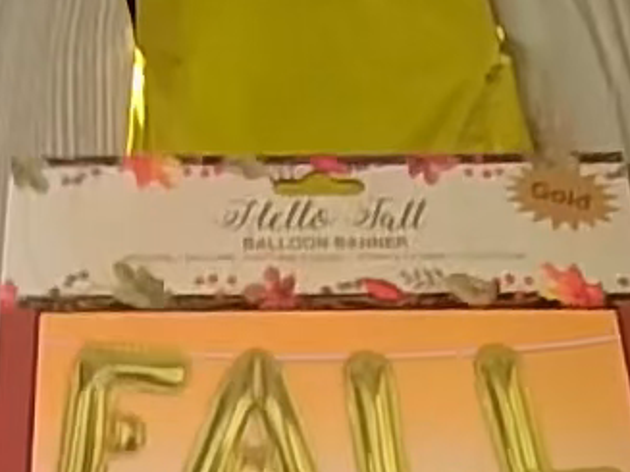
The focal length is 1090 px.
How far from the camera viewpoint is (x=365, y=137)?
0.358 meters

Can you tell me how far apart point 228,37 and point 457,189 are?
9.3cm

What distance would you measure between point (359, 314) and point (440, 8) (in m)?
0.124

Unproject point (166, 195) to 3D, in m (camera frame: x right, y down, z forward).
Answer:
(-0.046, -0.012, 0.335)

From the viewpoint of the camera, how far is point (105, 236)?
1.070 ft

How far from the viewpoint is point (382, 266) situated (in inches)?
12.97

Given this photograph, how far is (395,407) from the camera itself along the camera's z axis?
307mm

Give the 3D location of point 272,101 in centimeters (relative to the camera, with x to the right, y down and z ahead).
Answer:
(-1.5, -4.4, 36.2)

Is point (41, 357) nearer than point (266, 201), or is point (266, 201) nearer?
point (41, 357)

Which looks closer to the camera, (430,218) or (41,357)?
(41,357)

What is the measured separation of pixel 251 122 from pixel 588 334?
123 millimetres

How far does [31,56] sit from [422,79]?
0.430ft

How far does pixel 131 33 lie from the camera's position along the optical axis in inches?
14.35

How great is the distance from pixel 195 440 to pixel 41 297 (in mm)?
63

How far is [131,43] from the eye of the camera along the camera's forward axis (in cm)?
36.1

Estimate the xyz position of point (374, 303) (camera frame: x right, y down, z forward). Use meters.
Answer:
(0.017, 0.020, 0.323)

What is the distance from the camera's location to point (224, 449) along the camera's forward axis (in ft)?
0.973

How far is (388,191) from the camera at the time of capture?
1.129 ft

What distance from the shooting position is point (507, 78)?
0.373 metres

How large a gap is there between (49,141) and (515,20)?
16.4cm
